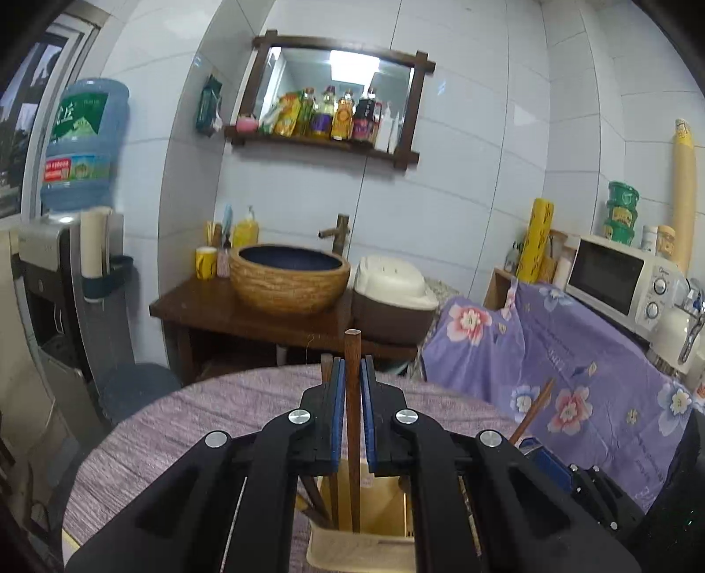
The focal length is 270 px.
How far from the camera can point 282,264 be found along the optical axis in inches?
36.97

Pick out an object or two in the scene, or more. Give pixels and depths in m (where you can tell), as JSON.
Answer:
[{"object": "holder", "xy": [352, 551]}, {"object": "upright brown chopstick", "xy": [352, 422], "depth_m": 0.121}]

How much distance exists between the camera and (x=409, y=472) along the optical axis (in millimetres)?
61

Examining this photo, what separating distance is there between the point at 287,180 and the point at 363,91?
495 mm

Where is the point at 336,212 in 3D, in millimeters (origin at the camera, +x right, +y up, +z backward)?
(-66, 332, -1036)

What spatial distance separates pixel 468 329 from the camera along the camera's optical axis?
71.3 centimetres

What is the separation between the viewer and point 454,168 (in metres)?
0.998

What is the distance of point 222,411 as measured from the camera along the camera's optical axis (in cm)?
37.1

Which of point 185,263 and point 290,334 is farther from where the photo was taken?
point 185,263

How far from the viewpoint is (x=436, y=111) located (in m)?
0.908

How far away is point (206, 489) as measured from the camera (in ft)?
0.147

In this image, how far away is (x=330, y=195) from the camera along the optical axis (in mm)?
1012

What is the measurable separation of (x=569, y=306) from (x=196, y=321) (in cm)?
115.1

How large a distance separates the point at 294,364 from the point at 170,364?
466 mm

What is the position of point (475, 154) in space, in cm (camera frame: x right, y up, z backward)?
(53.3, 62.0, -97.8)

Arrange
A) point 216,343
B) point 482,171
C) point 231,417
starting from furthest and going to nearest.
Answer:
point 482,171 > point 216,343 > point 231,417

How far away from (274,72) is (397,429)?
1.278 metres

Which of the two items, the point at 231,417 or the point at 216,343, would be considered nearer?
the point at 231,417
